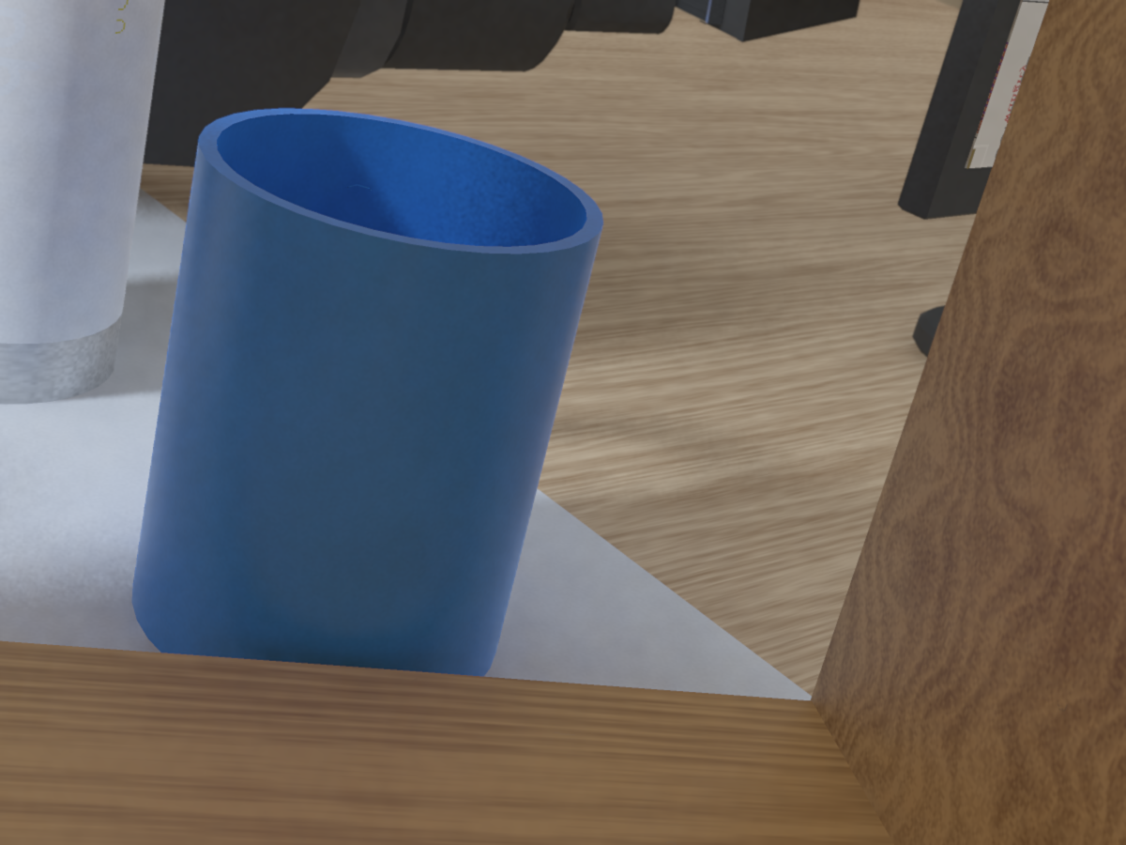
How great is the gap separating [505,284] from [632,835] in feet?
0.295

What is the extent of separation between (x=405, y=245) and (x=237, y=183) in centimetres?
3.1

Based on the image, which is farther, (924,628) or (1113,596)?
(924,628)

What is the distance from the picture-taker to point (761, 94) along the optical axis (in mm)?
884

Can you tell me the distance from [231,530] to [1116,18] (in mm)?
164

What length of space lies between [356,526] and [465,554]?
0.023 m

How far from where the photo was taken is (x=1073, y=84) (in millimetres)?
261

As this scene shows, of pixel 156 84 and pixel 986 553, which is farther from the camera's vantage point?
pixel 156 84

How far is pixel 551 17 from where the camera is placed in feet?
1.684

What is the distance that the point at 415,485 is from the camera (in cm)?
29.1

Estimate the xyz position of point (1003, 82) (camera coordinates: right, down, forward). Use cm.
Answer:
(9.4, -7.3, 37.0)

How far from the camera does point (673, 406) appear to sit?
478 millimetres

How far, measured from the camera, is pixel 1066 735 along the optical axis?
24.3 cm

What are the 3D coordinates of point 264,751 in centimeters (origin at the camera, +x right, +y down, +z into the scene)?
(-4.7, 5.1, 27.0)

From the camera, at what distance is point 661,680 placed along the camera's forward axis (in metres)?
0.345

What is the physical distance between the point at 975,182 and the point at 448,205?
0.122 m

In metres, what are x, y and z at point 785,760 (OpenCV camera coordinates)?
(0.039, 0.059, 0.302)

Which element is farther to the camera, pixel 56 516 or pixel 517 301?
pixel 56 516

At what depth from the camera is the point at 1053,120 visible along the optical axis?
0.869ft

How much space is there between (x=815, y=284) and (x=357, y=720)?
0.363 m

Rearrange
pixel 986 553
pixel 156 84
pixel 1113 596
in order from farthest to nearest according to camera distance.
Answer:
pixel 156 84, pixel 986 553, pixel 1113 596

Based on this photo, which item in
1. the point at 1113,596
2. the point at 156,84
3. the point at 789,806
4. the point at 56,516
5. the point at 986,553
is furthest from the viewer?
the point at 156,84

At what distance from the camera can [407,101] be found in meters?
0.709
